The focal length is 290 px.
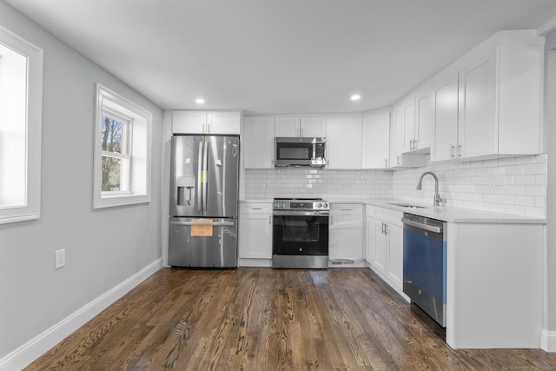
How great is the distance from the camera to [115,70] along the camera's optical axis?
8.77 feet

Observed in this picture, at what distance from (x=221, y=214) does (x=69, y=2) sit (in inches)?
104

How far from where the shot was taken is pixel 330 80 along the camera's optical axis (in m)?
2.88

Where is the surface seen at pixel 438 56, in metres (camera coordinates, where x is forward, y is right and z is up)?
(2.37, 1.32, 1.06)

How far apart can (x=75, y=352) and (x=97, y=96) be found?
202 cm

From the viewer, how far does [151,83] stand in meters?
2.99

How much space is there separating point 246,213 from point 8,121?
2.64m

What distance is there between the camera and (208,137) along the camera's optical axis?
12.6 ft

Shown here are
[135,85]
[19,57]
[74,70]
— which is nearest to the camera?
[19,57]

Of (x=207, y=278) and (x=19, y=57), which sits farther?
(x=207, y=278)

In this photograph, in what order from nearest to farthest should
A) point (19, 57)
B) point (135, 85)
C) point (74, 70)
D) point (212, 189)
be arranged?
point (19, 57) → point (74, 70) → point (135, 85) → point (212, 189)

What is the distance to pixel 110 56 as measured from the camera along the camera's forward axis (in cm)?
237

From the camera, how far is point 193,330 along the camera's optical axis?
7.32 feet

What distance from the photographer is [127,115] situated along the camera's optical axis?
330 cm

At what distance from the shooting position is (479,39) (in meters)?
2.09

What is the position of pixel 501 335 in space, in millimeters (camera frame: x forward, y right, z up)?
(1992, 1551, -1042)

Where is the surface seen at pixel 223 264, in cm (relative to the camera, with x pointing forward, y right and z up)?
(384, -73, -106)

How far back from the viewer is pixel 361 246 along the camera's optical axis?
3.95 meters

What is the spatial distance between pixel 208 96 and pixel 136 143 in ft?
3.41

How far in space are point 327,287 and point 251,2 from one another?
2.79 metres

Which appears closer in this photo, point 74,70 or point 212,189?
point 74,70

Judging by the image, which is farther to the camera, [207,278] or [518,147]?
[207,278]

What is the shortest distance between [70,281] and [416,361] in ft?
8.40
